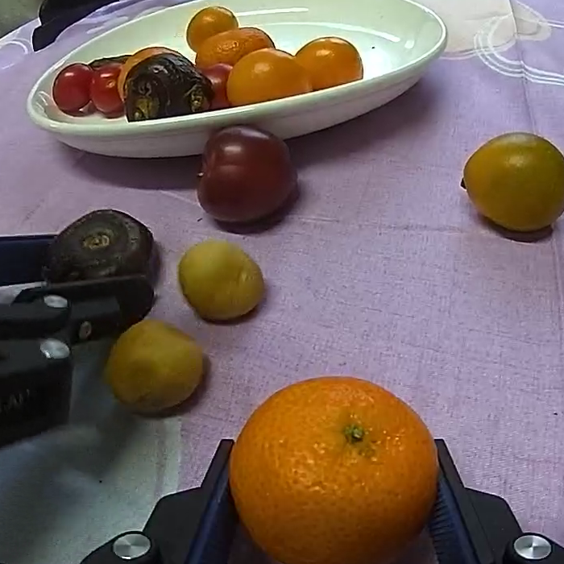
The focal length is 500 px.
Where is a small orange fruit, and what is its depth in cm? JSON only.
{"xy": [271, 74], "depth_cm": 19.1}
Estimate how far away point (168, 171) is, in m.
0.220
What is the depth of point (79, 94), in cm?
24.2
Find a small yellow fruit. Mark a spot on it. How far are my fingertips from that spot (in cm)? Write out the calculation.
Where the fingertips would meet: at (338, 464), depth ≈ 12.9 cm
Small yellow fruit: at (221, 282), depth ≈ 15.0 cm
Forward = object depth - fingertip depth = 15.0 - 12.9 = 2.1 cm
Right of the fingertips ≈ -3.6 cm
Down from the fingertips ≈ -5.0 cm
Straight-line distance = sqrt(forward^2 + right^2 + down^2) = sqrt(2.1^2 + (-3.6)^2 + (-5.0)^2) = 6.5 cm
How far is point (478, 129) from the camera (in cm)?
22.8
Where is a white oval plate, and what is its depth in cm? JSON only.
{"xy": [396, 35], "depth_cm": 28.8}
